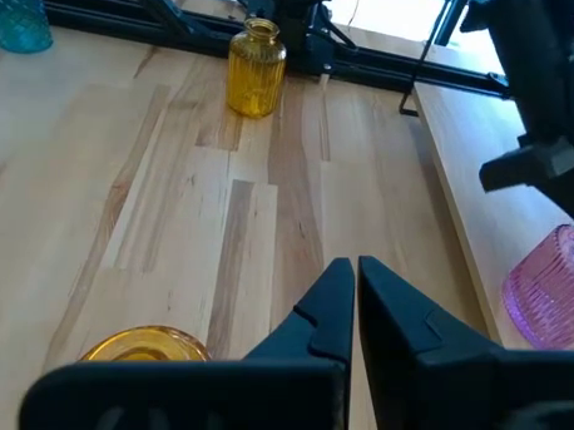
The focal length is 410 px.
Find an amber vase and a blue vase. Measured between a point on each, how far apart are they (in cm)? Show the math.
Amber vase: at (256, 59), depth ~ 42.1 cm
Blue vase: at (16, 41), depth ~ 44.4 cm
Difference in the image plane ~ 27.0 cm
Depth difference = 44.4 - 42.1 = 2.3 cm
Distance = sqrt(difference in the image plane**2 + depth difference**2) = sqrt(27.0**2 + 2.3**2) = 27.1 cm
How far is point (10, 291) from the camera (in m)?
0.279
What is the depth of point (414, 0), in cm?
312.6
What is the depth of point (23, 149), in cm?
36.3
